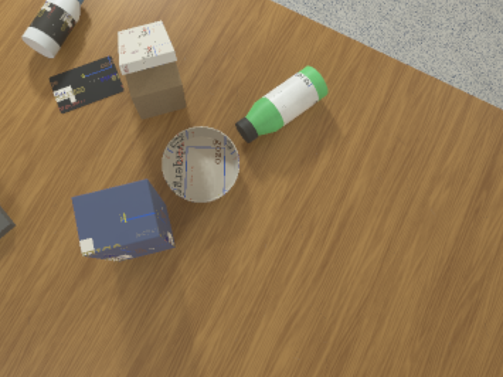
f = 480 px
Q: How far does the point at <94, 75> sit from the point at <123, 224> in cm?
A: 27.6 cm
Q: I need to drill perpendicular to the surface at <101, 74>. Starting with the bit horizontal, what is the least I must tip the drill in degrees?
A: 90°
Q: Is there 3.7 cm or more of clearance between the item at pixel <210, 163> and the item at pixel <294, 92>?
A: no
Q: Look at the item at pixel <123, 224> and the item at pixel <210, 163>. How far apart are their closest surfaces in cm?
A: 1.6 cm
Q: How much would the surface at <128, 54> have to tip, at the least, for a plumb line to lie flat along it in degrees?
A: 43°
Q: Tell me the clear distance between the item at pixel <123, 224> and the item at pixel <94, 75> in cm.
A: 15.0 cm
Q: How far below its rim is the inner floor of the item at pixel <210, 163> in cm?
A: 2.2 cm
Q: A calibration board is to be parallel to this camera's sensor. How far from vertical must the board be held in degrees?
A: 79°
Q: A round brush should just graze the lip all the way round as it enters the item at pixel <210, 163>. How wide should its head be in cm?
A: 9.0 cm
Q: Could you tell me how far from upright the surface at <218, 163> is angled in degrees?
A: 90°
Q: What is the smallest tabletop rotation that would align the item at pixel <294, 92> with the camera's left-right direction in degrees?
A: 37°
